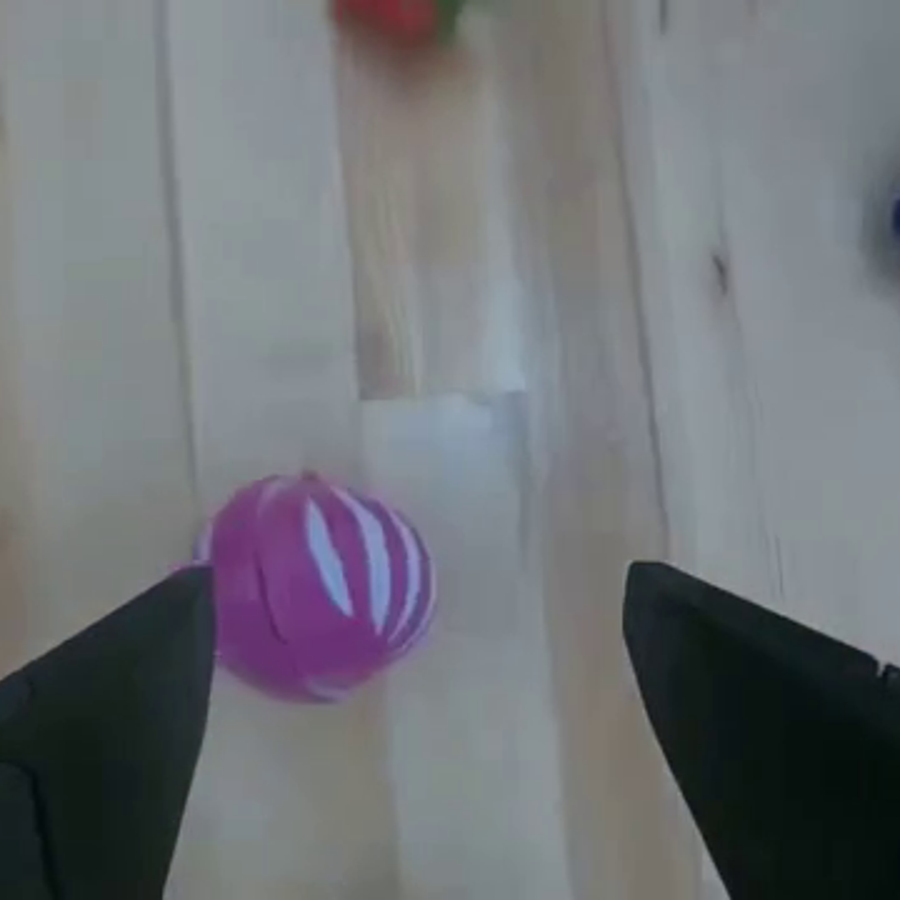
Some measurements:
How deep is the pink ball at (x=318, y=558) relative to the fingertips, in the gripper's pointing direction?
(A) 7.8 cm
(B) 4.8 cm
B
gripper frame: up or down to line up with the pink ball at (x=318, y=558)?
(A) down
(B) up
A
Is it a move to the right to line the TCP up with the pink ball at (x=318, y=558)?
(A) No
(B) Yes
A
